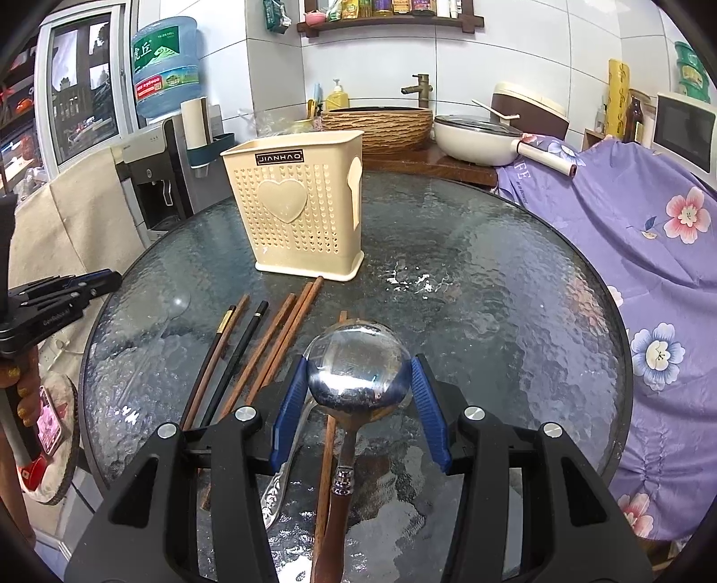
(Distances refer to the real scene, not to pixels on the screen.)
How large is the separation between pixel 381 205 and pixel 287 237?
238 millimetres

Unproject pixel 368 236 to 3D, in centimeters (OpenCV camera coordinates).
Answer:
(1.4, -7.6, 39.2)

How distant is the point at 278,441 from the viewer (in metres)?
0.07

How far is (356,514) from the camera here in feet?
0.44

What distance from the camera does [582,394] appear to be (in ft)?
0.57

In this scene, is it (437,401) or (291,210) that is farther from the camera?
(291,210)

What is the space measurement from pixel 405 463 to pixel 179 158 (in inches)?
38.29

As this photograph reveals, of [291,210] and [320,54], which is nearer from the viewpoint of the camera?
[291,210]

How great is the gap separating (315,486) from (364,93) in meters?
1.28

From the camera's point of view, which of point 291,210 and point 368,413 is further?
point 291,210

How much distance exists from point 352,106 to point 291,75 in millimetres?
310

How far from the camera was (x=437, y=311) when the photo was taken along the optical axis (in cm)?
27.0

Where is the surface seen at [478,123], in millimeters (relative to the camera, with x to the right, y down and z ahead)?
(350, -481, 642)

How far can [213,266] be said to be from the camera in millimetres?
357

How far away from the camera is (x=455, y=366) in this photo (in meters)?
0.22

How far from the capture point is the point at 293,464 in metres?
0.16

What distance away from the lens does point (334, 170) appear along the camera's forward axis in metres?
0.23

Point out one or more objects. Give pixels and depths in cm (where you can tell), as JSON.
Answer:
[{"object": "patterned silver handle", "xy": [280, 484], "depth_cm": 14.5}, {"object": "beige utensil holder", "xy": [300, 211], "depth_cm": 26.5}, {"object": "round glass tabletop", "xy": [515, 287]}]
